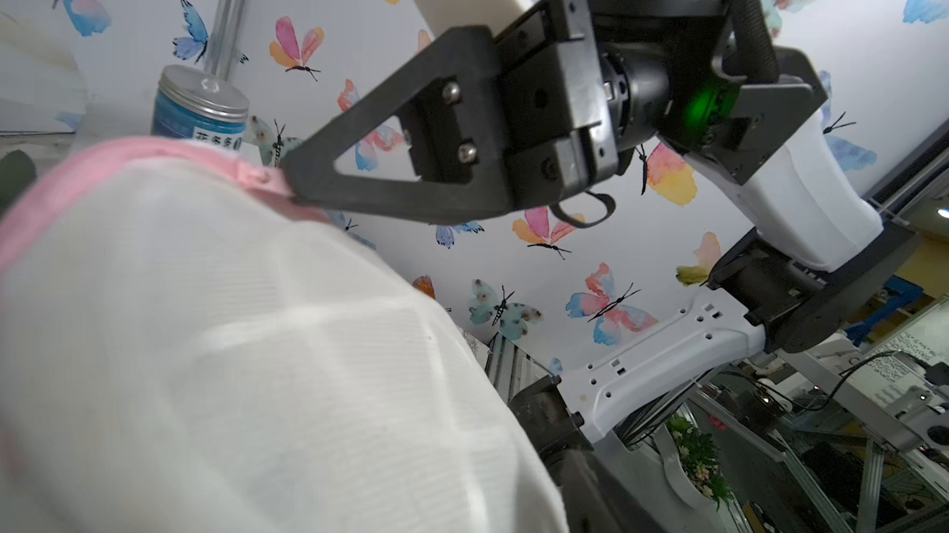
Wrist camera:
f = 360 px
<question>The blue jar, left or right of the fingertips, and how much? A rough figure will do. Answer in a sentence.</question>
<answer>Relative to the jaws, the side-to-side position of the blue jar is 183 millimeters to the left.</answer>
<question>Distance the end effector must still advance to draw level with the blue jar? A rough figure will do. Answer in a sentence.</question>
<answer>Along where the gripper points, the separation between its tips and the blue jar is 240 millimeters.</answer>
<question>Should the gripper go up or down in the onboard camera view so it's aimed squarely at the blue jar? Answer in a sentence.</question>
<answer>For pointing at the blue jar, the required shift in the wrist image is up.</answer>
